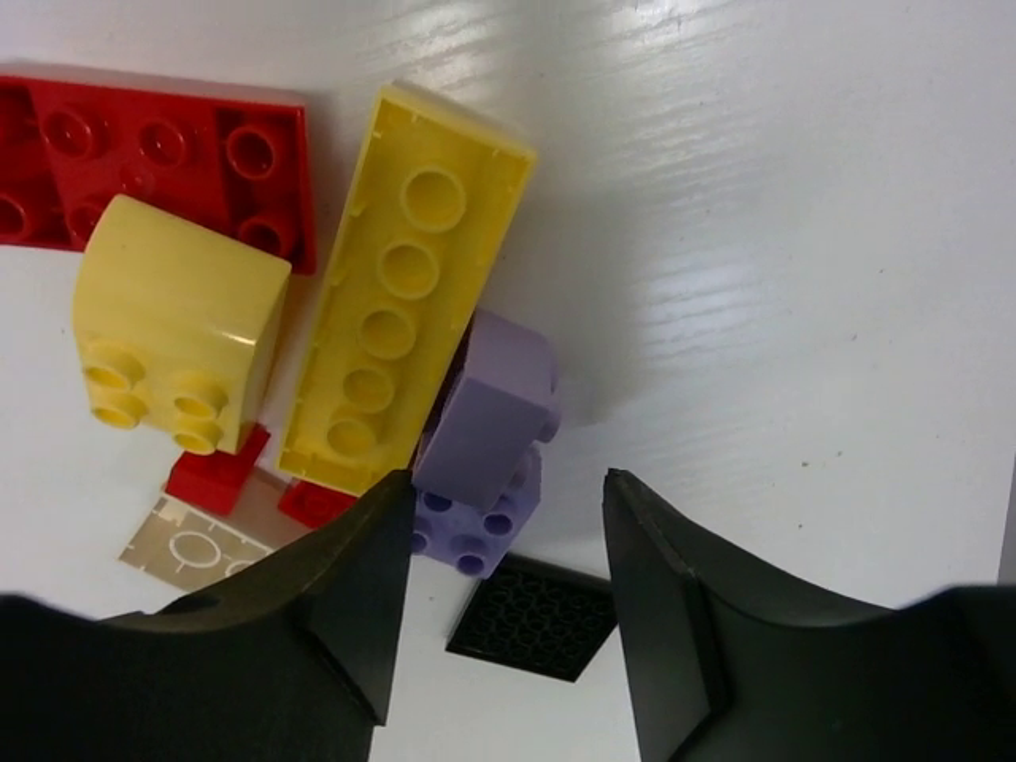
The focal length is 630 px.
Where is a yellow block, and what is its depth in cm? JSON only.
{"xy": [175, 318], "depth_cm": 11.3}
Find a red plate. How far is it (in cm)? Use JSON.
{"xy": [159, 159], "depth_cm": 11.0}
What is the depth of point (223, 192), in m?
0.12
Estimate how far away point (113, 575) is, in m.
0.20
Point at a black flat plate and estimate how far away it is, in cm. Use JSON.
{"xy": [532, 619], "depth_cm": 19.9}
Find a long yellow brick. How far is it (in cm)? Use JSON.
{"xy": [397, 286], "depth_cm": 13.1}
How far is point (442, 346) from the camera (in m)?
0.14
